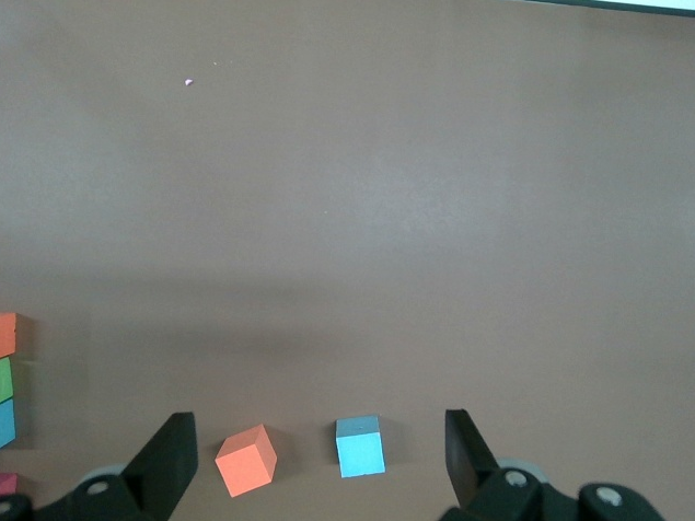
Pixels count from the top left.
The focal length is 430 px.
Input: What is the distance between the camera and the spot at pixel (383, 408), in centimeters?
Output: The depth is 63.2 cm.
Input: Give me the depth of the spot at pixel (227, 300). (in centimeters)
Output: The spot at pixel (227, 300) sits about 61.8 cm away.
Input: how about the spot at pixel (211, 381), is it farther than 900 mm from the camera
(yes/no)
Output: no
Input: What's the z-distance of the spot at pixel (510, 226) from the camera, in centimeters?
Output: 61.9 cm, roughly.
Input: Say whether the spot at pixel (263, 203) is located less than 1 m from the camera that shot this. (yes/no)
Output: yes
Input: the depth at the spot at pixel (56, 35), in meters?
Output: I'd say 0.591 m.
